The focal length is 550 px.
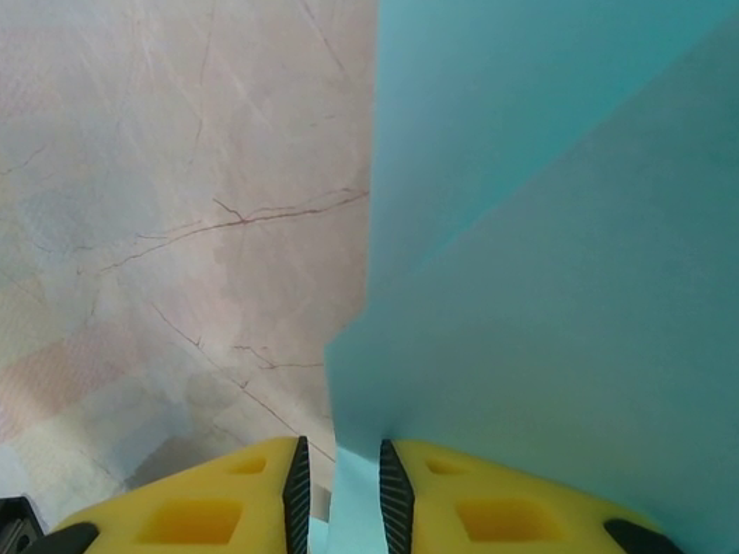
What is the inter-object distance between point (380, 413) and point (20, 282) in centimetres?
14.9

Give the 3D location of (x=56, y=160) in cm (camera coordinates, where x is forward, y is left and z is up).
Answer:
(12.7, 7.5, 2.8)

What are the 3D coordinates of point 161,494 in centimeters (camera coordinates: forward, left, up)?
(6.9, 2.6, -2.7)

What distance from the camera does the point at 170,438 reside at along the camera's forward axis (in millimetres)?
149

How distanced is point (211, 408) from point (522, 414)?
0.081 meters

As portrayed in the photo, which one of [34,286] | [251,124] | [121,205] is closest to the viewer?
[251,124]

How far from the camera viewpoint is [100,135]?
0.363 feet

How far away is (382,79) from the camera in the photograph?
0.218 ft

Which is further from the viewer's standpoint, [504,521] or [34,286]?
[34,286]

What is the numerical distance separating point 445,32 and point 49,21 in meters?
0.090

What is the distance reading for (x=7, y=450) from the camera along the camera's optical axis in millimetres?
296

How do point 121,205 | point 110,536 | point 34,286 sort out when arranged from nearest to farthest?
1. point 110,536
2. point 121,205
3. point 34,286

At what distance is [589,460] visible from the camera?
0.223 ft

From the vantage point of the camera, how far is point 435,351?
7.7 cm

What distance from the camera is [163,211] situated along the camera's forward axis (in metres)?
0.107

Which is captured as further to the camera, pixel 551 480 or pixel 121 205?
pixel 121 205

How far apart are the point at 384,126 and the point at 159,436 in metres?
0.122

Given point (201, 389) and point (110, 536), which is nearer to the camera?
point (110, 536)

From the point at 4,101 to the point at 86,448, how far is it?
5.07 inches

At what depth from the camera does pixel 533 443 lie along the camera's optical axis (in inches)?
2.85

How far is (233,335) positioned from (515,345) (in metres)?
0.061

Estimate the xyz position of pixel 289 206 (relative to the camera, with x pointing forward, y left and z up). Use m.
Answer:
(0.085, 0.012, 0.011)

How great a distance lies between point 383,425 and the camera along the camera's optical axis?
90 millimetres
